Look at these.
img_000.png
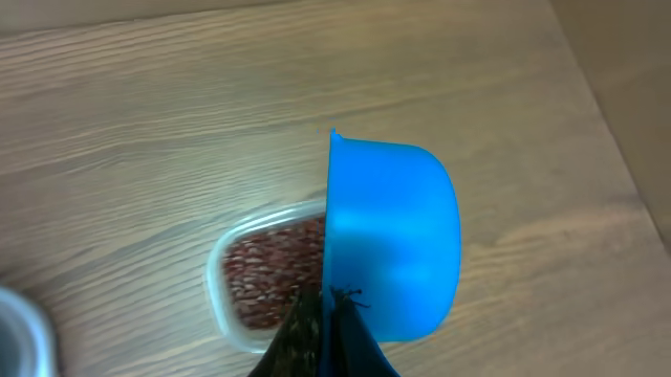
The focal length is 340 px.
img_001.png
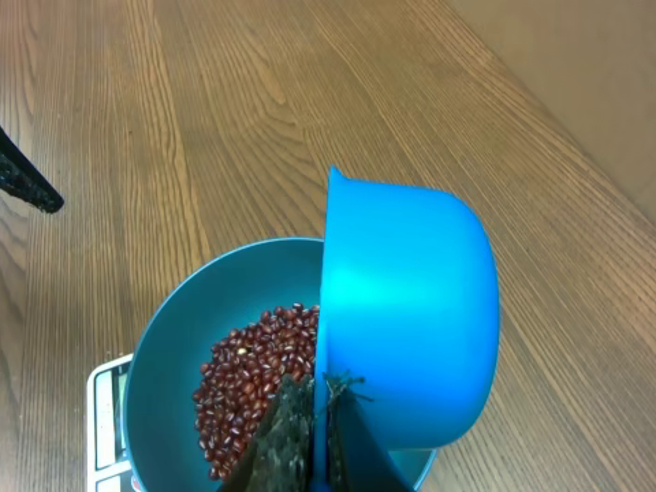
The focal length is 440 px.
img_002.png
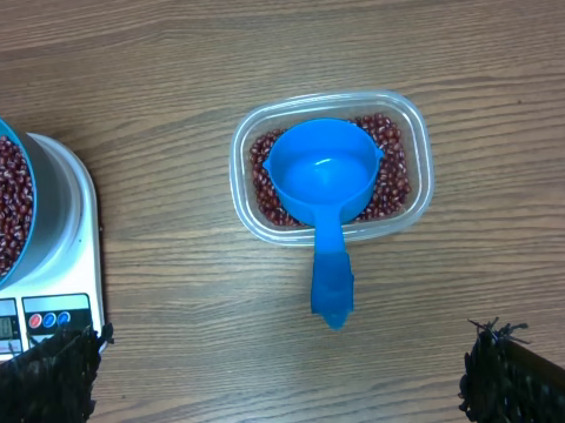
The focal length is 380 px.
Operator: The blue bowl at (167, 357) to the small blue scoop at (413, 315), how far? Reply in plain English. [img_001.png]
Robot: About 21.2 centimetres apart.
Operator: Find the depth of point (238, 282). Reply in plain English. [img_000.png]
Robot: 31.7 centimetres, roughly.
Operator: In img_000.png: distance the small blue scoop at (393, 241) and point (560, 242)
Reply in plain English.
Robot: Somewhere around 44.5 centimetres.
